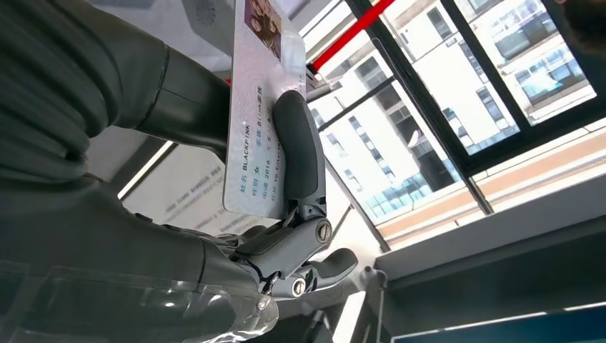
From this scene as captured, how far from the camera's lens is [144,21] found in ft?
5.476

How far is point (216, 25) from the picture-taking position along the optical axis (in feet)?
3.834

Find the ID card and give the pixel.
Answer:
(254, 115)

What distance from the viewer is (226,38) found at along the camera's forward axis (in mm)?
1186
